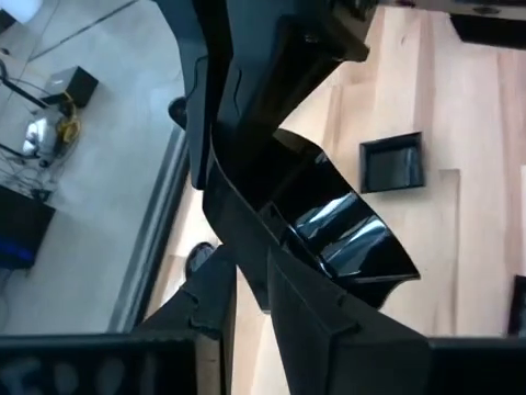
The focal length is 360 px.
The side-to-side move that centers the gripper on the square mini plate seen at <391, 170> is 16 centimetres right.
The forward offset of the square mini plate seen at <391, 170> from the gripper's fingertips along the gripper's axis is 26 centimetres.
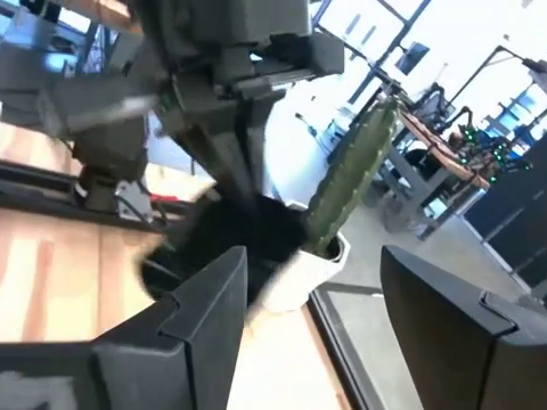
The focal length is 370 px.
The side-to-side move that centers the gripper on the green cactus seen at <364, 147> is 9 centimetres right.
The forward offset of the green cactus seen at <364, 147> from the gripper's fingertips along the gripper's axis is 41 centimetres.
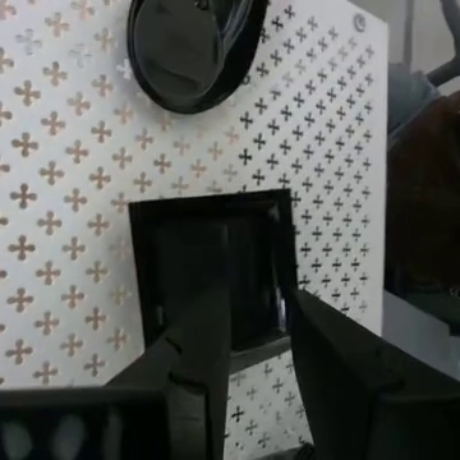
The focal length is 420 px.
The forward offset of the small dark square plate seen at <214, 242> from the gripper's fingertips along the gripper's axis is 5 centimetres.
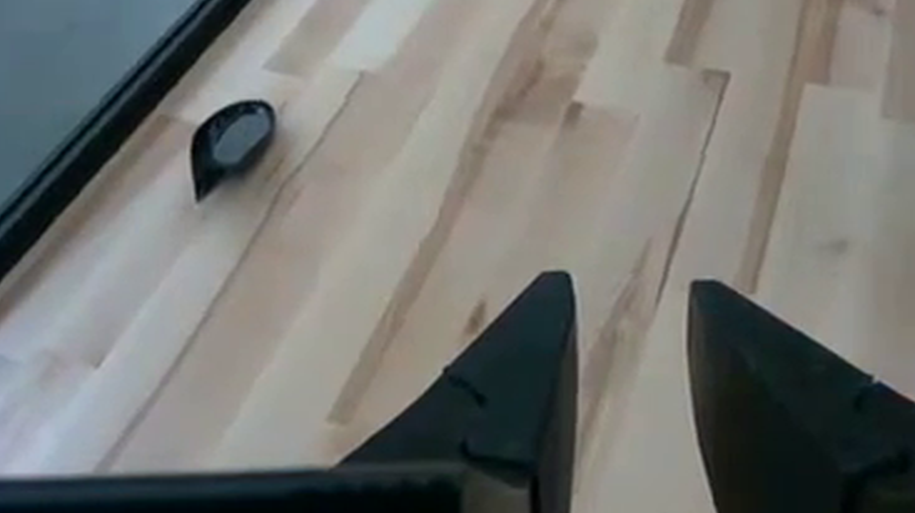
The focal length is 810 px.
The forward offset of the teardrop-shaped plate seen at <235, 135> from the gripper's fingertips along the gripper's axis is 37 centimetres.
